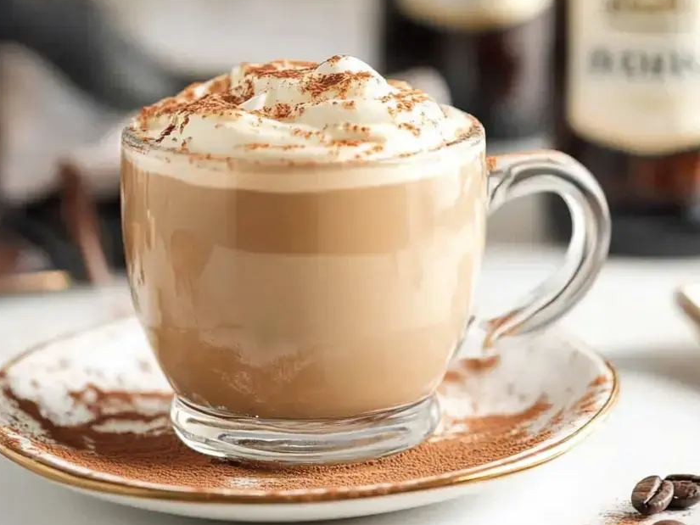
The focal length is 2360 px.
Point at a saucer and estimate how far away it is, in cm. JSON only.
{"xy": [151, 470], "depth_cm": 52.4}
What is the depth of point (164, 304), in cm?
54.3
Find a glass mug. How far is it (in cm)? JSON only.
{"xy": [330, 289], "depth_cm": 52.5}
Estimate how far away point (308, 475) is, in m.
0.525
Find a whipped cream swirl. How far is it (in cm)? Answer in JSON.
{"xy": [300, 114], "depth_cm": 53.4}
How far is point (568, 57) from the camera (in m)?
0.758
